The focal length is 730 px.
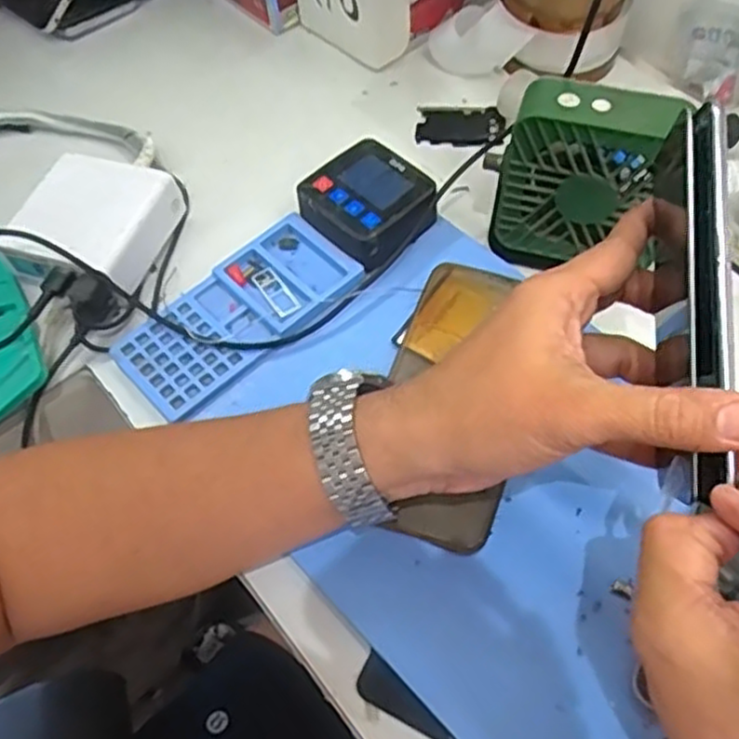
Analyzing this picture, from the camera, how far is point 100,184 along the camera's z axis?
471mm

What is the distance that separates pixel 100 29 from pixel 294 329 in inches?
15.04

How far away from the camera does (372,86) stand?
57.4 cm

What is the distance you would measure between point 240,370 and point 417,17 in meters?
0.334

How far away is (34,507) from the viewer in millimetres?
333

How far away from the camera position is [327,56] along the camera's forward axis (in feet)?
1.972

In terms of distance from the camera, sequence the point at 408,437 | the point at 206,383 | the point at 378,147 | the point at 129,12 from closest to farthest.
the point at 408,437 < the point at 206,383 < the point at 378,147 < the point at 129,12

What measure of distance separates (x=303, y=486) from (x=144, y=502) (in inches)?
3.04

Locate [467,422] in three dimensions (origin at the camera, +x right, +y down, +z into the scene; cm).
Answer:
(3.9, 2.1, 28.7)

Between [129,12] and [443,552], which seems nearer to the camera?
[443,552]

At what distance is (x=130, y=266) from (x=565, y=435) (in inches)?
11.92

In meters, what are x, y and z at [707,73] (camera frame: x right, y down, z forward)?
(0.252, -0.221, 0.541)

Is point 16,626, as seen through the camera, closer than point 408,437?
No

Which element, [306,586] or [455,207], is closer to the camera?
[306,586]

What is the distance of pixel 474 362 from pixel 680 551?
4.06 inches

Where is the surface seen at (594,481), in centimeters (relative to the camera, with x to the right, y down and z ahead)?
(11.7, 5.8, 37.7)

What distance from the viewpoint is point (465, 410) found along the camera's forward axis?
0.289 meters

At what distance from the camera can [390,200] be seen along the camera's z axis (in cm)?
45.5

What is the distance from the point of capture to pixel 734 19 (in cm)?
50.6

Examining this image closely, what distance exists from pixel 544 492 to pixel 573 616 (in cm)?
6.3

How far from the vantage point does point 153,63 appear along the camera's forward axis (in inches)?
24.86

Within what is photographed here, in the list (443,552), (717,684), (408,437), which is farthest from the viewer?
(443,552)

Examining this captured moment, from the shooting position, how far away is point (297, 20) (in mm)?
608
